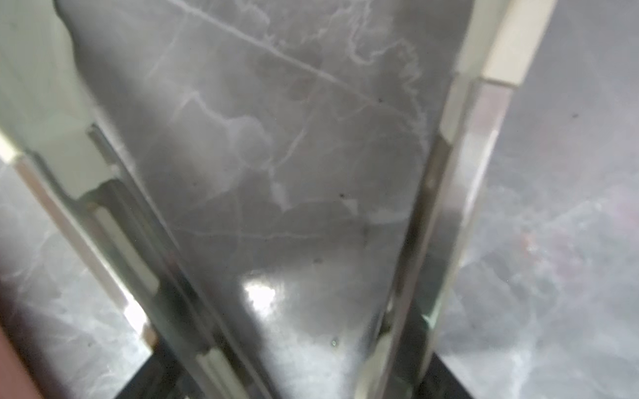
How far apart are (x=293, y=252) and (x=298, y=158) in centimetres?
2.5

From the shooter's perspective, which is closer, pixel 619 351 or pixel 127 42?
pixel 127 42

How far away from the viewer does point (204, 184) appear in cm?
8.5

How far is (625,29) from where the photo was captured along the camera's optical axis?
7.6 centimetres

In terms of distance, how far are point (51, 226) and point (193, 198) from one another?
4.2cm

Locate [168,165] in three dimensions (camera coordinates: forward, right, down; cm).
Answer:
(8.3, -3.9, -0.8)

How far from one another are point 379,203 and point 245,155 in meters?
0.037

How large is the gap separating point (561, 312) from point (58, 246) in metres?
0.141

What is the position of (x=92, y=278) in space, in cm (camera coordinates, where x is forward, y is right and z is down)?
(9.3, -6.5, 2.1)

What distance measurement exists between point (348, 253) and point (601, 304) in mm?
70

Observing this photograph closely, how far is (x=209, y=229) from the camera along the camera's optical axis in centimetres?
8.9

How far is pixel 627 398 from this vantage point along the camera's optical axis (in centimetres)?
11.4

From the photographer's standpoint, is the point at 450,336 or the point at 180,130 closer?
the point at 180,130

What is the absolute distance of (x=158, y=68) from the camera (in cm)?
7.4

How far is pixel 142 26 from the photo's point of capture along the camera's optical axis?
0.231ft

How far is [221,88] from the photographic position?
7.6 centimetres

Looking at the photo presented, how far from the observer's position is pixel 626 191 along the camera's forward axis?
0.296 ft

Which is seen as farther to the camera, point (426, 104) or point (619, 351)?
point (619, 351)

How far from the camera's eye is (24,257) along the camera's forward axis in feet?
0.294

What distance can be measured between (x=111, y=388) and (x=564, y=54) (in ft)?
0.500

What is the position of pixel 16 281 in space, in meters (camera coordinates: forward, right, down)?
(0.092, -0.088, 0.022)
